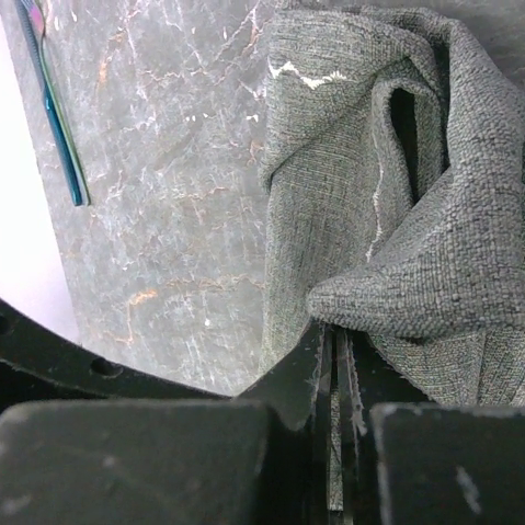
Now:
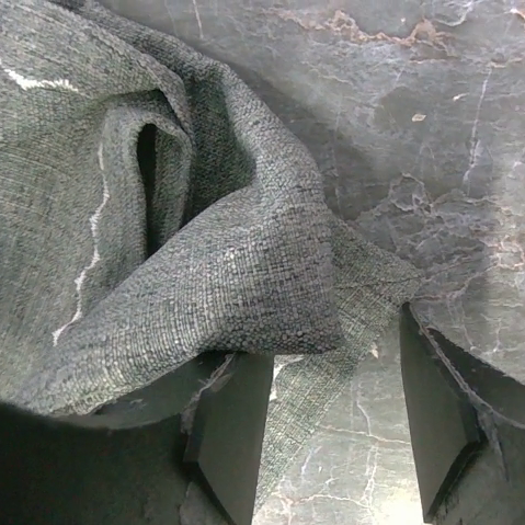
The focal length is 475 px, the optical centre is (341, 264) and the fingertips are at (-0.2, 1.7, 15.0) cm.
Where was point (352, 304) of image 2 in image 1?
out of view
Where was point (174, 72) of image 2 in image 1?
[420, 36]
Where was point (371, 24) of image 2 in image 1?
out of view
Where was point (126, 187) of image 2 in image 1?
[390, 157]
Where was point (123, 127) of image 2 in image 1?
[379, 99]
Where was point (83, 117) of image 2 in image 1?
[361, 106]
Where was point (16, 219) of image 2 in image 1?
[323, 204]
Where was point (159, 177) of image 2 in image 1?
[420, 146]
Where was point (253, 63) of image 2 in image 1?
[507, 5]
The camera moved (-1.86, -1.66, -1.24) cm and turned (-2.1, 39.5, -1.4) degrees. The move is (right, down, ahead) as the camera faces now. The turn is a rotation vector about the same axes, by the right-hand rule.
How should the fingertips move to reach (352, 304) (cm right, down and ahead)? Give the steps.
In image 1: out of view, so can't triangulate
Estimated depth: about 14.4 cm
Right of the camera = (x - centre x) * depth / focal length = (352 - 341) * 14.4 / 475 = 0.3 cm
Down from the camera = (y - centre y) * depth / focal length = (304 - 264) * 14.4 / 475 = 1.2 cm
Offset = (right, down, depth) - fingertips = (0.3, 1.2, 14.4) - (-0.2, 1.7, 15.0) = (0.5, -0.5, -0.6) cm
Would closing now pinch that exact spot? yes
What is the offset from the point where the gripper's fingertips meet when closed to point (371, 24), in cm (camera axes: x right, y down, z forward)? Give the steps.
In image 1: out of view, so can't triangulate
Estimated depth: about 13.2 cm
Right of the camera = (x - centre x) * depth / focal length = (371 - 341) * 13.2 / 475 = 0.8 cm
Down from the camera = (y - centre y) * depth / focal length = (24 - 264) * 13.2 / 475 = -6.7 cm
Offset = (right, down, depth) - fingertips = (0.8, -6.7, 13.2) - (-0.2, 1.7, 15.0) = (1.0, -8.4, -1.8) cm
Would closing now pinch that exact spot? no
